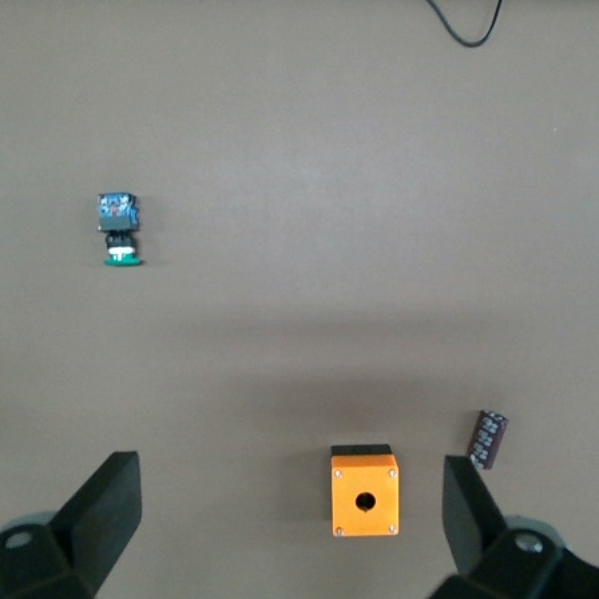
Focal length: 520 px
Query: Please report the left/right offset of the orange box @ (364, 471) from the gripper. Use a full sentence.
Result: The lateral move that lines the hand up with the orange box @ (364, 471) is 5.0 cm to the right.
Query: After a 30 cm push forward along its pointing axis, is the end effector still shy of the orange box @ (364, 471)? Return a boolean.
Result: true
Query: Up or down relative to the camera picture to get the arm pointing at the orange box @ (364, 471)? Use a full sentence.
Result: In the camera picture, the jaws need to travel toward the orange box @ (364, 471) by going down.
